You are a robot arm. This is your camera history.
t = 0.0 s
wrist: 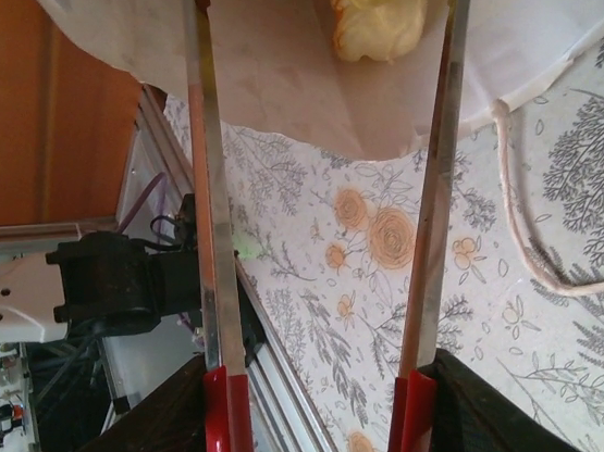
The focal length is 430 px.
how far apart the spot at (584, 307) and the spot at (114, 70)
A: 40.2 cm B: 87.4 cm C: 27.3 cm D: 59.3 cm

D

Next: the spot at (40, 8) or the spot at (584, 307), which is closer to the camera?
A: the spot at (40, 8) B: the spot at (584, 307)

B

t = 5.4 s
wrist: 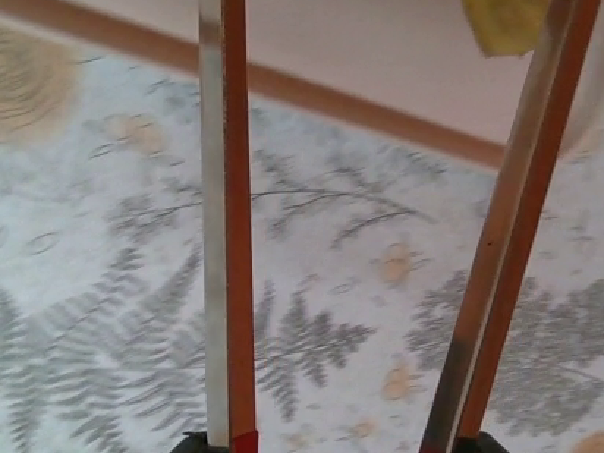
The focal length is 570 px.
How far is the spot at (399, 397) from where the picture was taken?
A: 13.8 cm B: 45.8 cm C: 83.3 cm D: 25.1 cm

D

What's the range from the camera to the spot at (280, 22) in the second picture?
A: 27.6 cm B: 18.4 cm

B

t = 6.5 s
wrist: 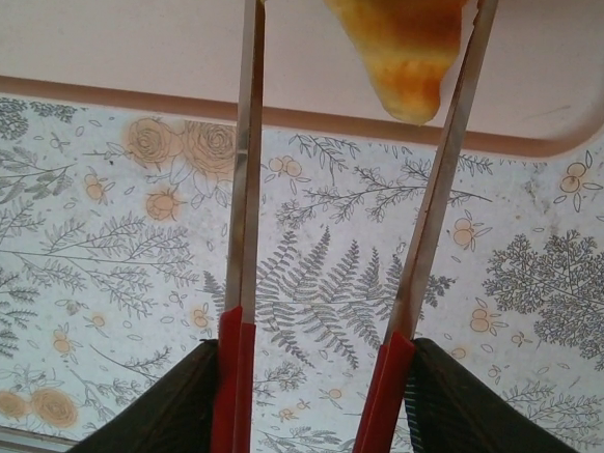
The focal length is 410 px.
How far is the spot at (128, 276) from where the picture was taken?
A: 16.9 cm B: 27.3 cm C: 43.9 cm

B

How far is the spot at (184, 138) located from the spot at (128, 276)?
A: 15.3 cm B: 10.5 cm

B

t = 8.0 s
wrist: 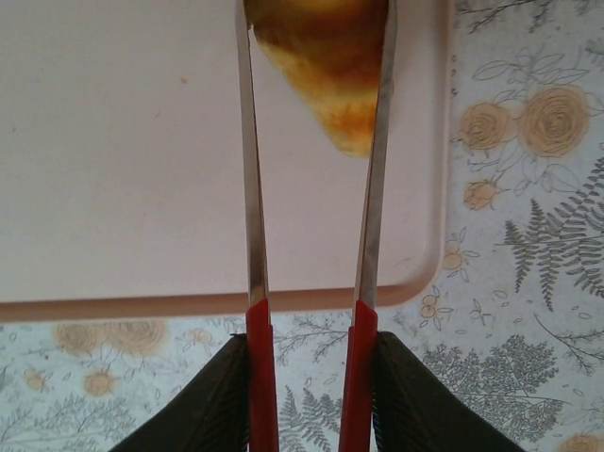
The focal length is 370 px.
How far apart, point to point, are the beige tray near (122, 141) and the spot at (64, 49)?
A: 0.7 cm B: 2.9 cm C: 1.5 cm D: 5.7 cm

D

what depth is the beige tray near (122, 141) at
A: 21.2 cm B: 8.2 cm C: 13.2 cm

A

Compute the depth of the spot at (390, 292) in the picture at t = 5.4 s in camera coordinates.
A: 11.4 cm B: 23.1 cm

B

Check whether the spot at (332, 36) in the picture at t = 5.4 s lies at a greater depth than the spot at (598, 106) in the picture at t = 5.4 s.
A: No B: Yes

A

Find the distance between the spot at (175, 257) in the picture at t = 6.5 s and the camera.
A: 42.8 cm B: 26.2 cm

B

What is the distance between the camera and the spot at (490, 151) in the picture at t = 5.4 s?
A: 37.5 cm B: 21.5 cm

B

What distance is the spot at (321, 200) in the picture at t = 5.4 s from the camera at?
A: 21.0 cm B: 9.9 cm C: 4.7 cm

A

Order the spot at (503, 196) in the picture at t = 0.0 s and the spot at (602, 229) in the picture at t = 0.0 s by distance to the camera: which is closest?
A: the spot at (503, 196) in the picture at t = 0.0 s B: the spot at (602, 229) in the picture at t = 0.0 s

B

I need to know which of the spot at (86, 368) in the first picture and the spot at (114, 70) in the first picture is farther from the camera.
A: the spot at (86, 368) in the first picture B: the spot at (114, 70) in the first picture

A

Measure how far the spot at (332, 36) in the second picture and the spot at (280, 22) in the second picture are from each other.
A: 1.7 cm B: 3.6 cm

A

